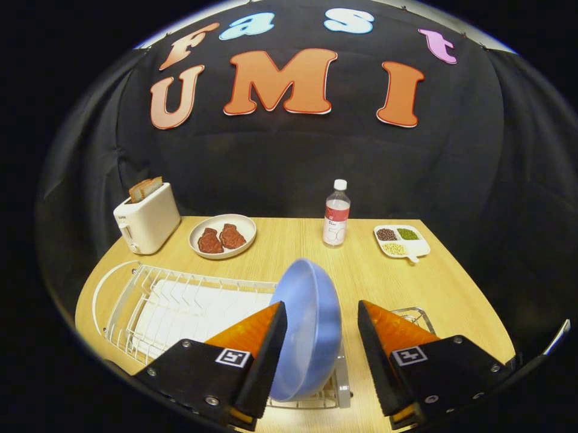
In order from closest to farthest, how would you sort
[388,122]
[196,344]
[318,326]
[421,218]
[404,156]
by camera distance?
1. [196,344]
2. [318,326]
3. [388,122]
4. [404,156]
5. [421,218]

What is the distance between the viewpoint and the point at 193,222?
622 mm

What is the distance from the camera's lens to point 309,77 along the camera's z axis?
449mm

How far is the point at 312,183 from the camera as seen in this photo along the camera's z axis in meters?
0.626

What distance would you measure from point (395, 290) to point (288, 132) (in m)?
0.559

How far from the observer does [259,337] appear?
0.091 meters

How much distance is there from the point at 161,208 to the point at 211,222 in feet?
0.543

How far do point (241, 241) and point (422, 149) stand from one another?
65.4 cm

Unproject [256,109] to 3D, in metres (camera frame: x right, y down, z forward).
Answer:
(-0.115, -0.378, 0.520)

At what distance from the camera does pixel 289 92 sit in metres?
0.483

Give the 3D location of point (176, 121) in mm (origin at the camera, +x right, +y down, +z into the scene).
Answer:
(-426, -392, 551)

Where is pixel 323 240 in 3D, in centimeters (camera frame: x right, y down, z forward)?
(9.0, 7.3, 51.6)

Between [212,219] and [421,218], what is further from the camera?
[421,218]

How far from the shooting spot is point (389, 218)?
65.5cm

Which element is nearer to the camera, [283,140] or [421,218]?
[283,140]

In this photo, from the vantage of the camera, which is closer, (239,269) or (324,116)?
(239,269)

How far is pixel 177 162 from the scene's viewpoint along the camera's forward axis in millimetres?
636

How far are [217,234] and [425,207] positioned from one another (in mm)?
724

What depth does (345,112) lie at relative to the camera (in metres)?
0.496

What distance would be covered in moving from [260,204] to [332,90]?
0.494 m

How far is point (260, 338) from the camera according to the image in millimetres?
89

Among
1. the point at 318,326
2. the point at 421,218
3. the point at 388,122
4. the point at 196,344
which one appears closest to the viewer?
the point at 196,344

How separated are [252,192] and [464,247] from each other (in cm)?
90.3
